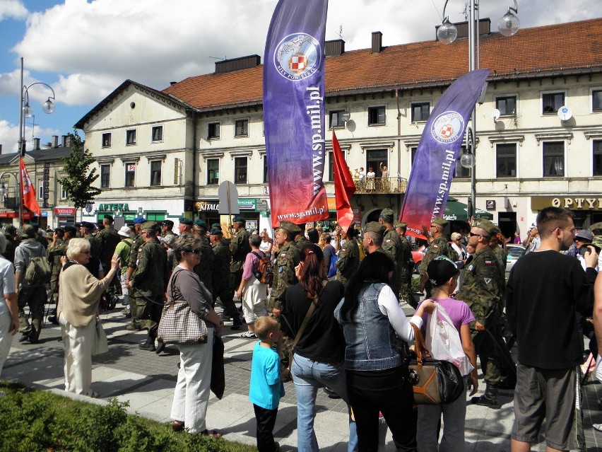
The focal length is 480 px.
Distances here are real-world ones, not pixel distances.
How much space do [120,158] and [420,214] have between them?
120 ft

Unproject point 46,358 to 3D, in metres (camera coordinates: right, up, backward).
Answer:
(-3.87, -2.03, -7.36)

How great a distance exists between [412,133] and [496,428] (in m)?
27.7

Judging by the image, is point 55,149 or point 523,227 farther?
point 55,149

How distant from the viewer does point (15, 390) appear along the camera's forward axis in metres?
5.54

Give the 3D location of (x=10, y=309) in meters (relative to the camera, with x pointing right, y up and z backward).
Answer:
(-3.11, -0.89, -5.17)

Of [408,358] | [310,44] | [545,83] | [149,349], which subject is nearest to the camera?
[408,358]

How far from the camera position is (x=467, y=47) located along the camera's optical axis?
32.8 meters

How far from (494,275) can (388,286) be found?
103 inches

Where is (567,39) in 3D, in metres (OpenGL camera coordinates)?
(16.85, 11.78, -30.47)

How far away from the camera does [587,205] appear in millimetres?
27062

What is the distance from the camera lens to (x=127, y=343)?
8453 mm

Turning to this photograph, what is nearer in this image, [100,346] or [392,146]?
[100,346]

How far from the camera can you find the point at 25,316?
27.5 feet

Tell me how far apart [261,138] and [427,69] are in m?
12.5

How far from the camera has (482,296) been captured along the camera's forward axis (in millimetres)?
5496

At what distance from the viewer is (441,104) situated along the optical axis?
10.0 m

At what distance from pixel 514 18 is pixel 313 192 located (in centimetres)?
886

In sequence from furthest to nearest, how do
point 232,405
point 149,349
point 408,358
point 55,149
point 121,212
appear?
point 55,149
point 121,212
point 149,349
point 232,405
point 408,358

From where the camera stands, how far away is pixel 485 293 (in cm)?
550

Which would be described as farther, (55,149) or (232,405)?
(55,149)

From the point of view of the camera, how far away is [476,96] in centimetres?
980

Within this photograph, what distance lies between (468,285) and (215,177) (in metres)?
33.8
